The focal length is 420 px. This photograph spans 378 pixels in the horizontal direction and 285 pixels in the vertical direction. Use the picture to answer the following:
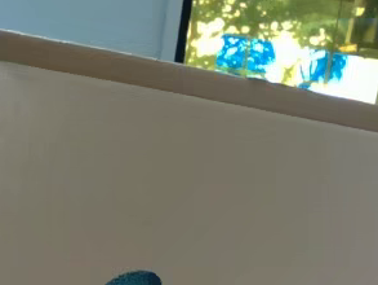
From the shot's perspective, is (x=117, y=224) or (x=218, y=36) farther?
(x=218, y=36)

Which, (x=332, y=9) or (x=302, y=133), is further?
(x=332, y=9)

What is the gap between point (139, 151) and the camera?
478 millimetres

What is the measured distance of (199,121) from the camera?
485 millimetres

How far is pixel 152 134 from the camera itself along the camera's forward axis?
0.48m

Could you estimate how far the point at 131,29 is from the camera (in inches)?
82.75

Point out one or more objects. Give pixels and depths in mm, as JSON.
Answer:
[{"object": "cardboard wall", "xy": [128, 168], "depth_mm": 478}]

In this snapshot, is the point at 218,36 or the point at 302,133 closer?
the point at 302,133

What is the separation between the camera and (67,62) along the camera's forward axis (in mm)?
452

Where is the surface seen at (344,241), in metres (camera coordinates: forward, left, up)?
(0.540, -0.195, -0.126)

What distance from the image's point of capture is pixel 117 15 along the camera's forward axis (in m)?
2.08

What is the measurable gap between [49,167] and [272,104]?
0.27 metres

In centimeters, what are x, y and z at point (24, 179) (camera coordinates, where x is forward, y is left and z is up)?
(45.8, 18.6, -4.1)

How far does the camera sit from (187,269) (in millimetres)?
507

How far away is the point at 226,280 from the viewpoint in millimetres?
518

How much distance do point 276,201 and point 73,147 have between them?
0.820ft

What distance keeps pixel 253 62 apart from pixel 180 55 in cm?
45.6

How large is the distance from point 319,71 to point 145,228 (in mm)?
2190
